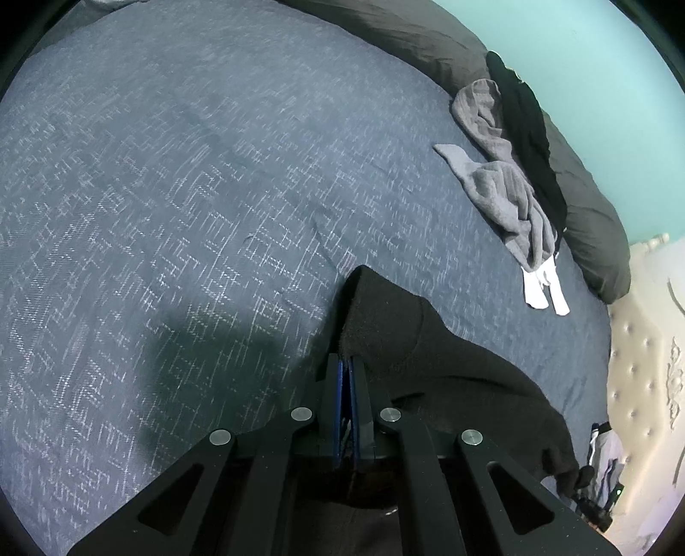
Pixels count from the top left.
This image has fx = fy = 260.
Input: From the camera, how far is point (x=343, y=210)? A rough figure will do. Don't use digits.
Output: two hundred thirteen millimetres
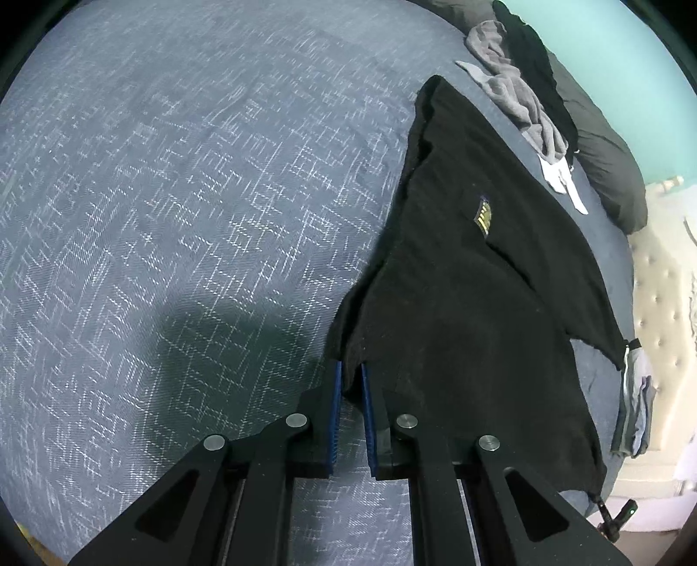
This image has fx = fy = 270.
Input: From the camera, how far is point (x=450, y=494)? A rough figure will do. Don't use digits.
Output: forty-five millimetres
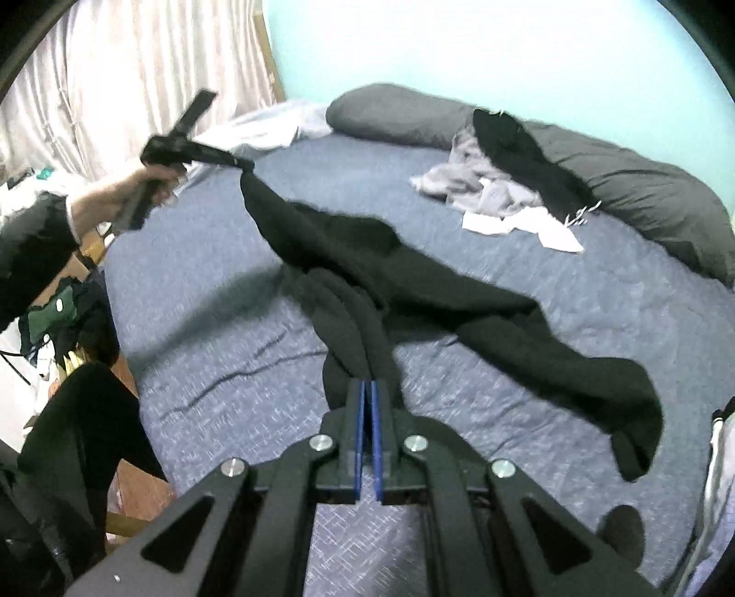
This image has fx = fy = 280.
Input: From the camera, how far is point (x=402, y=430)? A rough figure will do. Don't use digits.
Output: eighty-nine millimetres
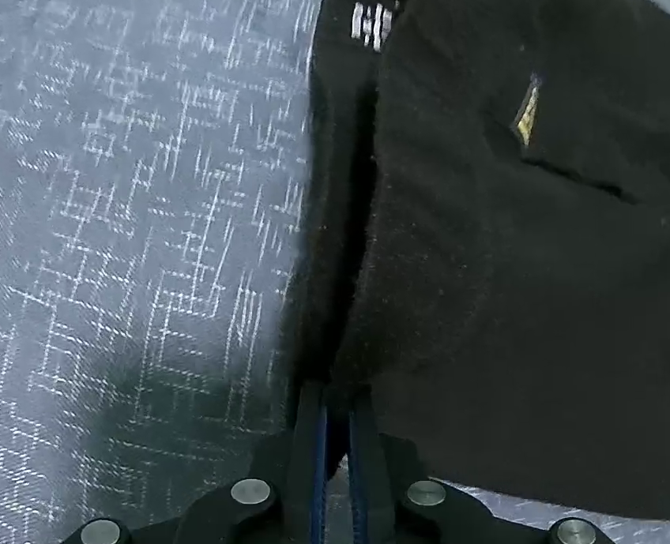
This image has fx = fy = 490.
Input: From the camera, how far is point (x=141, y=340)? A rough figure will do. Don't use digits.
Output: one hundred sixty-two millimetres
